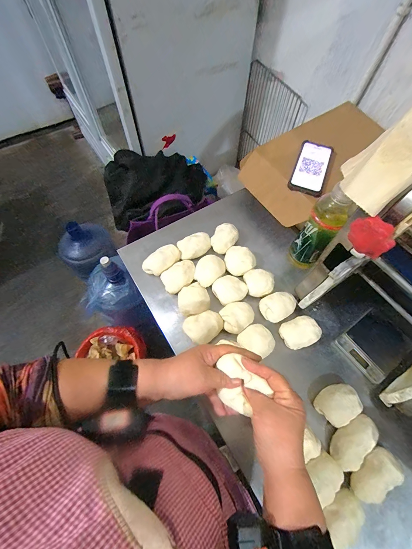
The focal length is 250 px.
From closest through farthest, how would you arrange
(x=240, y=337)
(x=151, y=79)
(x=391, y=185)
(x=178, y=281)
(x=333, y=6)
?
(x=391, y=185), (x=240, y=337), (x=178, y=281), (x=333, y=6), (x=151, y=79)

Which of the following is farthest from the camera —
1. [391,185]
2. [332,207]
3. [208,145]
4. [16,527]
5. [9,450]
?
[208,145]

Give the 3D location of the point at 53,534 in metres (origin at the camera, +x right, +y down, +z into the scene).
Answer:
(-0.102, 0.174, 0.168)

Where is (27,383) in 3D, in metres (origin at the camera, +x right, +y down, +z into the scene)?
(-0.206, 0.126, 0.291)

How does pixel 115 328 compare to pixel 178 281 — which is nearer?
pixel 178 281

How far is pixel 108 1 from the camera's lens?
67.0 cm

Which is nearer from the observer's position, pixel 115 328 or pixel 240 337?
pixel 240 337

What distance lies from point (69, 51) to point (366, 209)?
1.817 meters

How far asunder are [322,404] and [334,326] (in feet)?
0.531

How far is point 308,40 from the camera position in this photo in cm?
81.1

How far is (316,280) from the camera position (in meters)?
0.483

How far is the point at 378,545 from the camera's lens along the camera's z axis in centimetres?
39.6

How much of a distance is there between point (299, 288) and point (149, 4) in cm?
88.0

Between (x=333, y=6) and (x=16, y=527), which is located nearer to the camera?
(x=16, y=527)

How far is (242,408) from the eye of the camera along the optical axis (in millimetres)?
328

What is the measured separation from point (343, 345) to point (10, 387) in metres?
0.549

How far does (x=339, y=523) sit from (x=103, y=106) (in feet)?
8.275

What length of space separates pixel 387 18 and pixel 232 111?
2.066 feet

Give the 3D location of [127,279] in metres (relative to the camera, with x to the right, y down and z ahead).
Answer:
(-0.313, 0.021, 1.002)

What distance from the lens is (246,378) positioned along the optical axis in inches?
12.92

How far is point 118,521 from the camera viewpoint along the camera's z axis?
0.610 ft

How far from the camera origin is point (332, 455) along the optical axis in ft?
1.385

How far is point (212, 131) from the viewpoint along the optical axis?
116.3cm
